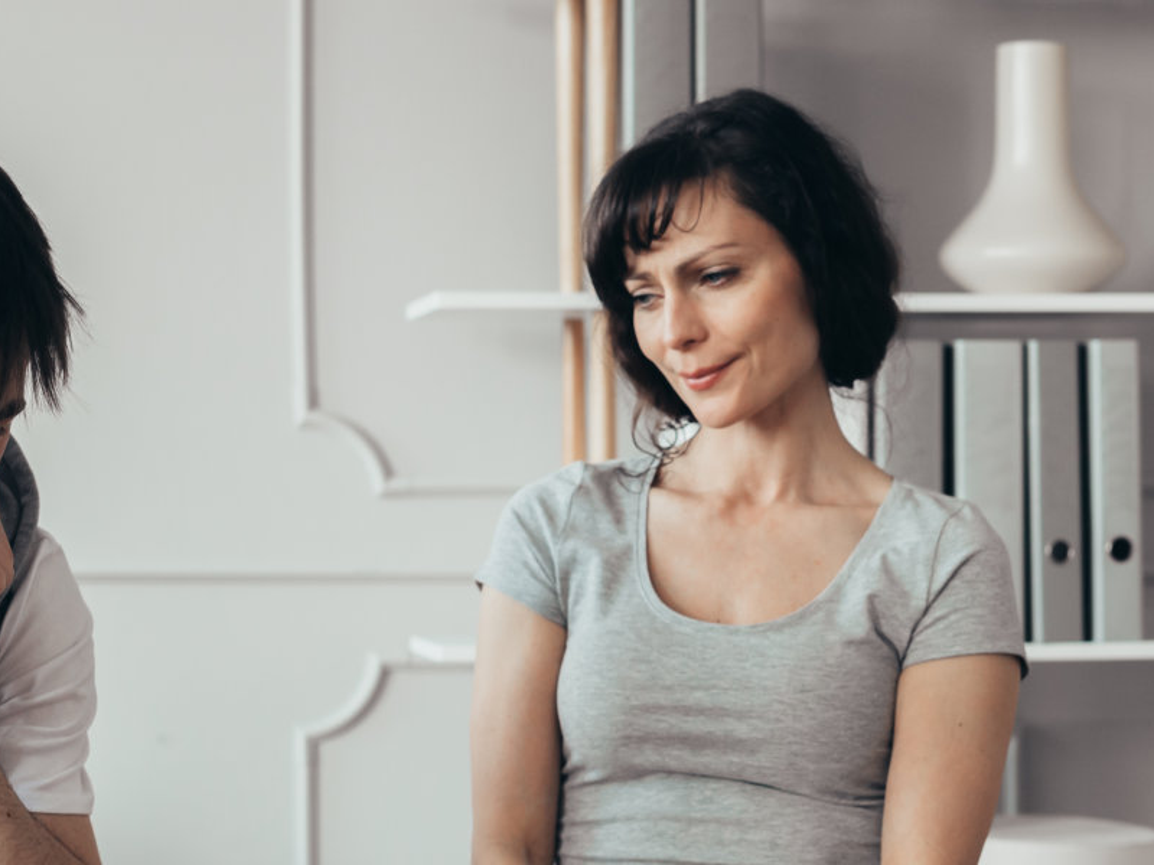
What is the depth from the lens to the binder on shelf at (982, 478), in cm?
196.4
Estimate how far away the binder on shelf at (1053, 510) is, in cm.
198.0
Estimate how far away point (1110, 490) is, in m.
1.994
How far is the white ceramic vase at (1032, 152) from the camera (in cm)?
206.4
